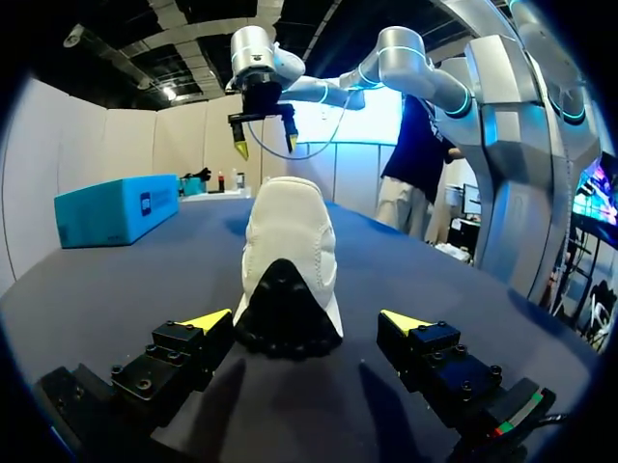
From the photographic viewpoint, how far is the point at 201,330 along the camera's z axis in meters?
0.07

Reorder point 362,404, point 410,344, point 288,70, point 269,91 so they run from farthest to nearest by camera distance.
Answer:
point 288,70, point 269,91, point 362,404, point 410,344

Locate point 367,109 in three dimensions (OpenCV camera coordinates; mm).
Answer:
(509, -1078, 1438)

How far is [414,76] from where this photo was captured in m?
0.31

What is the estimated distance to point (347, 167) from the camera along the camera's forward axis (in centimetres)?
193.6

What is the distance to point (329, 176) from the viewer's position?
214.9 cm

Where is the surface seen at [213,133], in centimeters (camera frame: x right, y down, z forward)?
(-113.1, -124.6, 206.2)

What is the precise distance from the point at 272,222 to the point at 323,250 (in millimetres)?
35

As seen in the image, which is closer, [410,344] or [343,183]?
[410,344]

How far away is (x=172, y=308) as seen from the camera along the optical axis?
16.9cm

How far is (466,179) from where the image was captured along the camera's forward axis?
2.10 m

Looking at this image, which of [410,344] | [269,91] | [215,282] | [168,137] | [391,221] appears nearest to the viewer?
[410,344]

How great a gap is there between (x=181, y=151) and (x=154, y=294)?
2637 mm

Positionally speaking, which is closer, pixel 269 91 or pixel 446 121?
pixel 269 91

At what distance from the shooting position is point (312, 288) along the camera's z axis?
12.3 centimetres

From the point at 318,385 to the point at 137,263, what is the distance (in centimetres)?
31.7

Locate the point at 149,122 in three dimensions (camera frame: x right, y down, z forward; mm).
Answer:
(-2090, -1500, 1767)

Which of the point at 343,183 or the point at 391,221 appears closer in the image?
the point at 391,221

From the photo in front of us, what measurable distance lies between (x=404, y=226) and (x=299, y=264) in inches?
47.12

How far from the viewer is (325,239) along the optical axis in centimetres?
12.7

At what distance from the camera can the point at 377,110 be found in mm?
1408

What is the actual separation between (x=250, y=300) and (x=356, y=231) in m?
0.40

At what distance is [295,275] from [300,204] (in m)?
0.04
